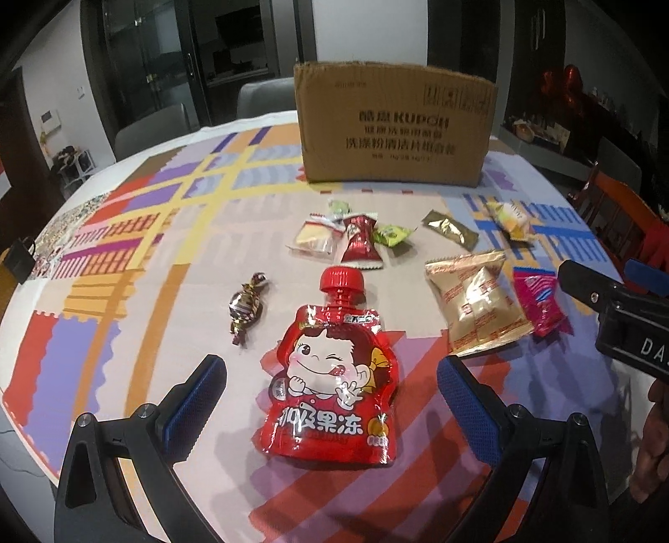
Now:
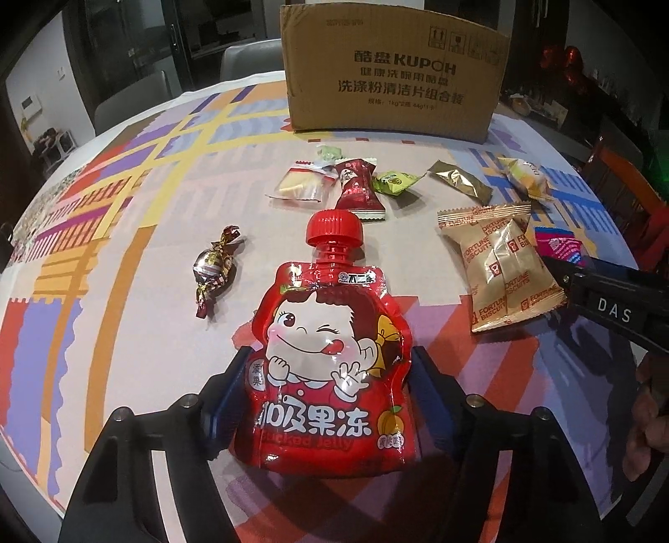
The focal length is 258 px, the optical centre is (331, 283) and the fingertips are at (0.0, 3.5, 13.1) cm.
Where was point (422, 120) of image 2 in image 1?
[420, 170]
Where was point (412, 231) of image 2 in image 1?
[405, 277]
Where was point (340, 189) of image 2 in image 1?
[347, 241]
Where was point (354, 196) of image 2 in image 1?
[358, 249]
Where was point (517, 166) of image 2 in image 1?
[503, 210]
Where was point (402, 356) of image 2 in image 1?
[390, 379]
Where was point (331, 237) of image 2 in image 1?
[339, 288]
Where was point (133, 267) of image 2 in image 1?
[170, 299]
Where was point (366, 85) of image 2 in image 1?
[370, 142]
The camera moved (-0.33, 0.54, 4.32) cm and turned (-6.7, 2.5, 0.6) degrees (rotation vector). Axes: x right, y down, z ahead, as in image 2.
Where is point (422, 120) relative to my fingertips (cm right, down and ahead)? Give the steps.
In image 1: (420, 170)
Lens distortion: too large to triangulate
Depth by eye ≈ 22.5 cm
Right of the camera ≈ 9.9 cm
Down from the camera ≈ -17.8 cm
From the fingertips = (right, down, depth) − fingertips = (9.9, -17.8, 22.5) − (0.0, 3.5, 13.1) = (9.9, -21.3, 9.4) cm
If I closed now, would that point be between the fingertips? no
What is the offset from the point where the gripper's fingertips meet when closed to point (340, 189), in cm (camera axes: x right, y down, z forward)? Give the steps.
In image 1: (347, 241)
Lens distortion: too large to triangulate
Depth by eye ≈ 18.3 cm
Right of the camera ≈ 0.7 cm
Down from the camera ≈ -7.1 cm
From the fingertips = (right, down, depth) − fingertips = (0.7, -7.1, 18.3) − (0.0, 3.5, 13.1) = (0.7, -10.6, 5.2) cm
If I closed now, would that point be between the fingertips? no
